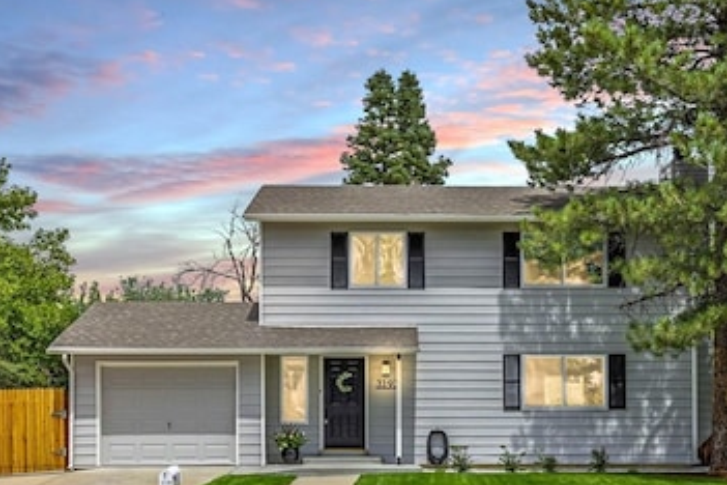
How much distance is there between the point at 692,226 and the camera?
26.2m

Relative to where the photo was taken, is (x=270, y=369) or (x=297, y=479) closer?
(x=297, y=479)

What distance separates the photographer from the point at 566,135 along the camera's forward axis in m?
28.0

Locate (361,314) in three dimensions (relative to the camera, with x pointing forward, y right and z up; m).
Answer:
(30.38, -0.05, -1.74)

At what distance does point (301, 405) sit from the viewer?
3008 centimetres

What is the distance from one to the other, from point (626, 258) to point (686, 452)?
498 cm

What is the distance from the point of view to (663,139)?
28.4 meters

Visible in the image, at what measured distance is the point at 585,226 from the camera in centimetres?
2727

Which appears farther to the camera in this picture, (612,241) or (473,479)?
(612,241)

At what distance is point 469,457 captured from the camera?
29.8 metres

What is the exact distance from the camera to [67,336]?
1172 inches

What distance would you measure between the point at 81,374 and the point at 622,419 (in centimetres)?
1308

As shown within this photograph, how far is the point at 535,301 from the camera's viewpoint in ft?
99.8

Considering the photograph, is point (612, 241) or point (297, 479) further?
point (612, 241)

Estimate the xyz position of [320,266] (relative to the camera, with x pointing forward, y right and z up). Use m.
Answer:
(30.60, -1.06, -0.59)

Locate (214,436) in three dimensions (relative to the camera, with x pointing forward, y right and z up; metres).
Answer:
(29.70, -3.55, -4.62)

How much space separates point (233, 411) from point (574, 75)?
36.8 ft

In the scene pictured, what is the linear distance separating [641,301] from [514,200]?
415 cm

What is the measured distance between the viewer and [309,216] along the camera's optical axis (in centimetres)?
2988

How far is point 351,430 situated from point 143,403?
5.00m

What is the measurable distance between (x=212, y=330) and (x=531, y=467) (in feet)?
27.5
